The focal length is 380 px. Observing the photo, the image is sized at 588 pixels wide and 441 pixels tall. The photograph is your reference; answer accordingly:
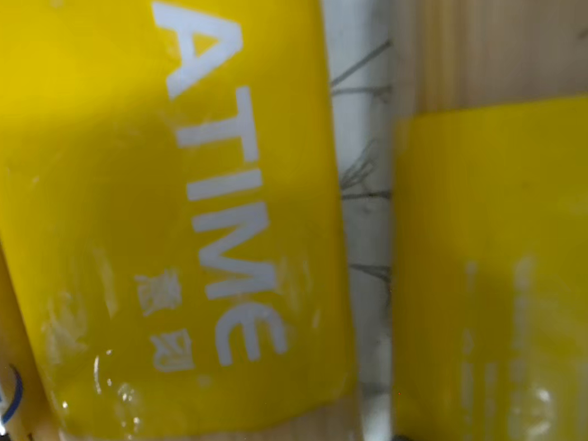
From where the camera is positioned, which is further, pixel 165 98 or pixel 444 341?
pixel 444 341

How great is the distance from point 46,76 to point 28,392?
0.248 ft

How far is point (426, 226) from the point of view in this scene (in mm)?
87

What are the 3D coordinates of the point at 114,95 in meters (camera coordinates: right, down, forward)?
(-0.034, -0.022, 0.066)

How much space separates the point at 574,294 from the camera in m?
0.082

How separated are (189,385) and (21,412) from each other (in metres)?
0.050

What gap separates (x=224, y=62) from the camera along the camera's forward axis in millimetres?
69

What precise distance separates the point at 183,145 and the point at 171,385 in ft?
0.158

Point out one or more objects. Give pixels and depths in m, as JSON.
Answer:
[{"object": "PASTATIME bag", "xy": [158, 178], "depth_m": 0.070}]

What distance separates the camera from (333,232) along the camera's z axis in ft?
0.276

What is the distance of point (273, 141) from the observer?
0.074 m

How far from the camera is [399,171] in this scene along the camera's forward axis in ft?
0.306

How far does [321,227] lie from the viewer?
3.20 inches

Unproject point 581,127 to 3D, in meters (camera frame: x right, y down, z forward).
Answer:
(0.046, -0.014, 0.078)

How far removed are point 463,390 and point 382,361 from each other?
3.0cm

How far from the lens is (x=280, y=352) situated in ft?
0.267
